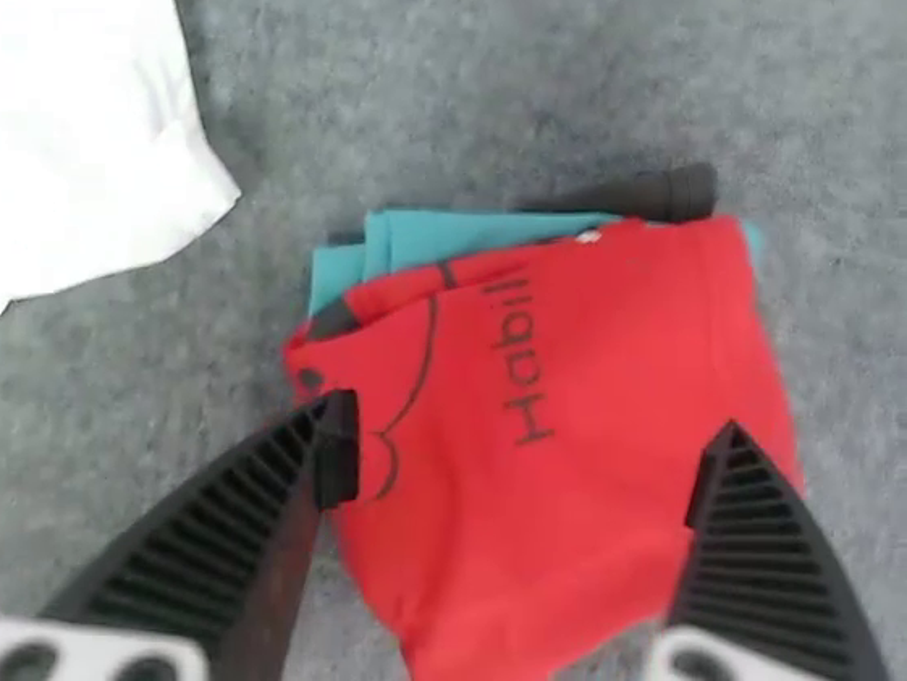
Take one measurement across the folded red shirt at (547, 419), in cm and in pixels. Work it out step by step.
Real span ≈ 14.2 cm
Edge pixels: (501, 251), (607, 638)
Span in the image = √((607 - 501)² + (638 - 251)²) = 401 px
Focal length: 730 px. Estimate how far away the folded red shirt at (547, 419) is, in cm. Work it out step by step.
Depth = focal length · real span / span in the image = 730 · 14.2 / 401 = 25.9 cm
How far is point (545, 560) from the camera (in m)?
0.254
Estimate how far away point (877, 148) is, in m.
0.358
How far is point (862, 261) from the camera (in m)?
0.358
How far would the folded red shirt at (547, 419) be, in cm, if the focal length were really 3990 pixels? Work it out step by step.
Depth = focal length · real span / span in the image = 3990 · 14.2 / 401 = 141.3 cm
